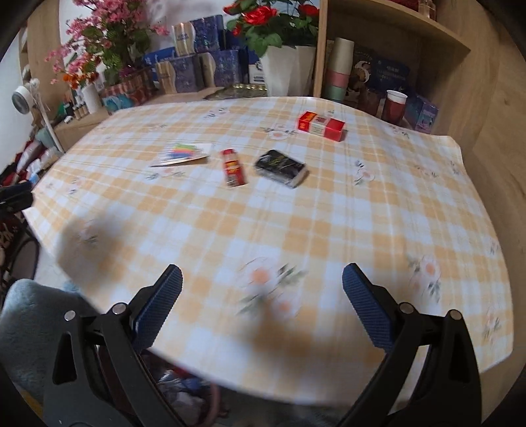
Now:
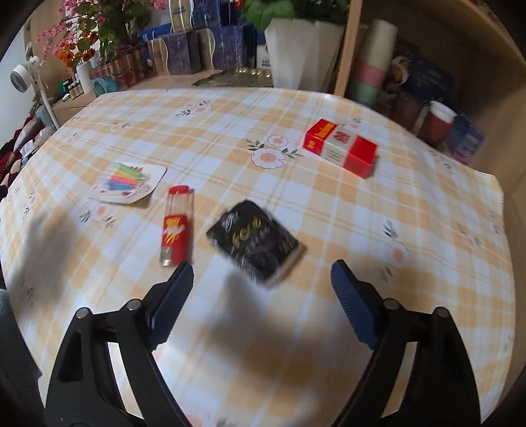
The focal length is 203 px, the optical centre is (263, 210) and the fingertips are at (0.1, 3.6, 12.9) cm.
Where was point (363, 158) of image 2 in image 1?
[335, 129]
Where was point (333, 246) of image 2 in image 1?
[325, 170]
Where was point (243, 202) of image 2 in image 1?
[269, 151]
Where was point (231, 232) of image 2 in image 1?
[268, 162]
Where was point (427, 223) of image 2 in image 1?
[385, 160]
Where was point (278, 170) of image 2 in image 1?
[285, 140]
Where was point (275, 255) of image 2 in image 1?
[295, 168]
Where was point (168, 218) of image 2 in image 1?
[227, 163]
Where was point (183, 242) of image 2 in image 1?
[240, 172]
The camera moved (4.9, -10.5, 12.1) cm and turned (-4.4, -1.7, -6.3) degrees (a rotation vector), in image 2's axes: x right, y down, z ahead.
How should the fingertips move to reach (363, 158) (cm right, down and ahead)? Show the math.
Same point in image 1: (335, 129)
Lens distortion: too large to triangulate
Depth by eye ≈ 20.7 cm
Right of the camera ≈ 11.5 cm
Down from the camera ≈ -6.0 cm
Offset = (right, down, depth) - fingertips = (11.5, -6.0, 20.7) - (0.1, 3.6, 12.9) = (11.4, -9.6, 7.8) cm
Would the fingertips close on that exact spot? no
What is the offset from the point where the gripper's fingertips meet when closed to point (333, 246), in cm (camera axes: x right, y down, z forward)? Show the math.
Same point in image 1: (325, 170)
Lens distortion: too large to triangulate
Depth by eye ≈ 16.7 cm
Right of the camera ≈ 6.1 cm
Down from the camera ≈ 3.1 cm
Offset = (right, down, depth) - fingertips = (6.1, 3.1, 16.7) - (0.1, 3.6, 12.9) = (6.0, -0.5, 3.8) cm
Would the fingertips close on that exact spot? no
